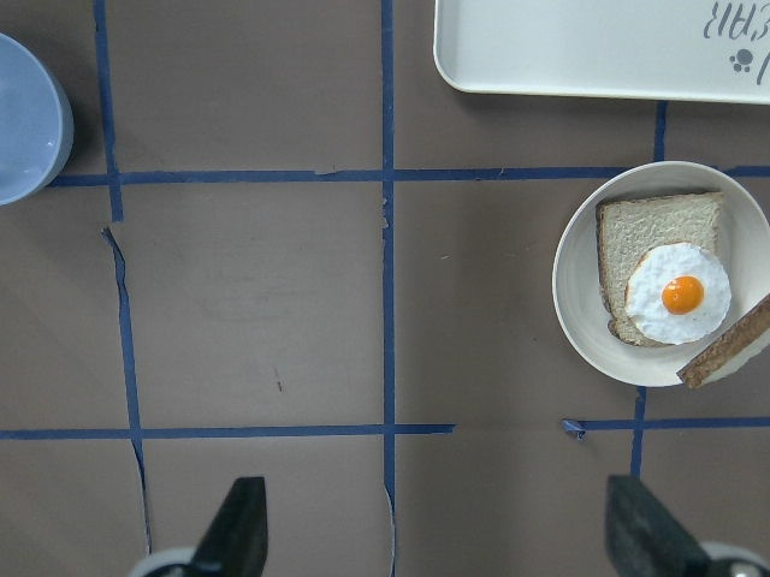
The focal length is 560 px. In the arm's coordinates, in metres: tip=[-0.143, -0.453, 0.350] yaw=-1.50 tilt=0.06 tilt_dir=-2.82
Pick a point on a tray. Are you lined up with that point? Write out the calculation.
Tray: pixel (616, 48)
Where the gripper would land: (396, 290)
Error right in the image ~ 0.189 m
Error up in the image ~ 0.210 m
Image right, in the arm's axes = (cos(yaw), sin(yaw)) = (cos(-1.50), sin(-1.50)) = (0.071, -0.997)
Image up, in the arm's axes = (-sin(yaw), cos(yaw)) = (0.997, 0.071)
Move = error right * image right + error up * image up = 0.189 * (0.071, -0.997) + 0.210 * (0.997, 0.071) = (0.223, -0.174) m
Target = tip + move = (-0.143, -0.453) + (0.223, -0.174) = (0.080, -0.627) m
Distance to move = sqrt(0.223**2 + (-0.174)**2) = 0.283 m
Lined up (within 0.02 m)? 0.283 >= 0.02, so no
